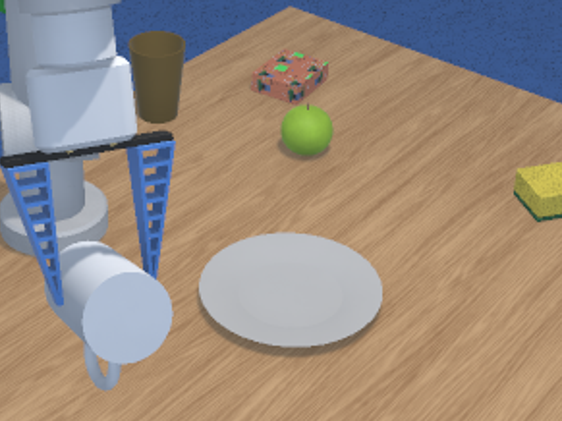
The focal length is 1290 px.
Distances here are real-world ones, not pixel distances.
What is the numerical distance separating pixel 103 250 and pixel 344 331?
45.9 cm

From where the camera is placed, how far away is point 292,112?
5.618ft

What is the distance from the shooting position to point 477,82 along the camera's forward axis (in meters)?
1.93

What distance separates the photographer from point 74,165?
4.941ft

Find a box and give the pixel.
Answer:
(290,76)

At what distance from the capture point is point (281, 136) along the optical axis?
177.7cm

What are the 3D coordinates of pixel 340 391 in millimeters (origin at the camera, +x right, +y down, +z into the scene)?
(62, 187, 1361)

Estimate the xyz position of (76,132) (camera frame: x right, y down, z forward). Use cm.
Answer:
(-15.2, -5.8, 95.9)

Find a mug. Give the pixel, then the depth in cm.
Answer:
(111, 308), 95.2 cm

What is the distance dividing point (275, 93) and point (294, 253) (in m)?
0.39

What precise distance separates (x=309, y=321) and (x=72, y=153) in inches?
21.27

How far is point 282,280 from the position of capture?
4.934 ft

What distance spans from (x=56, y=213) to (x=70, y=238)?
3.5 cm

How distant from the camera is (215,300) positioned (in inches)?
57.36

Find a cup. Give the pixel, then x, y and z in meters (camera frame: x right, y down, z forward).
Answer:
(157, 74), at (-0.167, -0.184, 1.739)

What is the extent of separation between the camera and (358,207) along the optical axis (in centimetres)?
164.0

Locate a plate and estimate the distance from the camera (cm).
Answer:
(290, 290), 149.0 cm

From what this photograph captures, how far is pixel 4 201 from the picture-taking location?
5.123 feet
